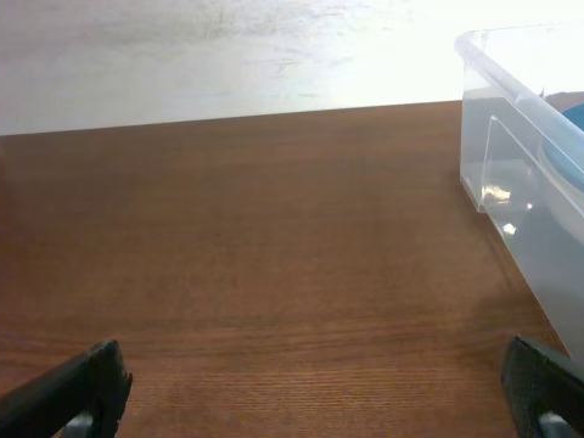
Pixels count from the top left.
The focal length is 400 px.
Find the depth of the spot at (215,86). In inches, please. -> 22.9
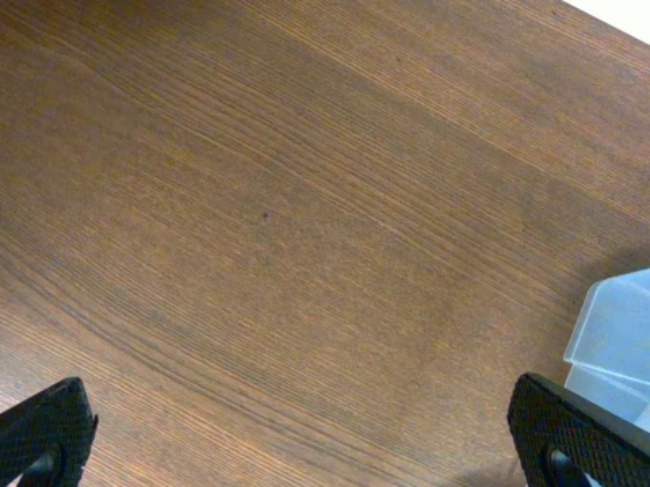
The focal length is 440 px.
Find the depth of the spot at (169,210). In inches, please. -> 12.5
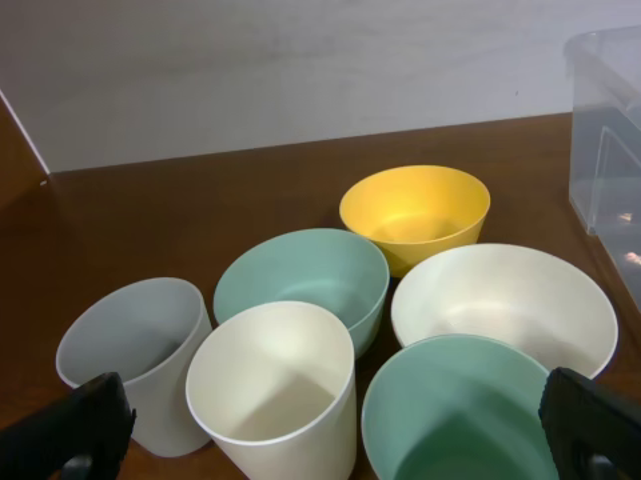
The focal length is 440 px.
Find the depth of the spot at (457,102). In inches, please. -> 21.8
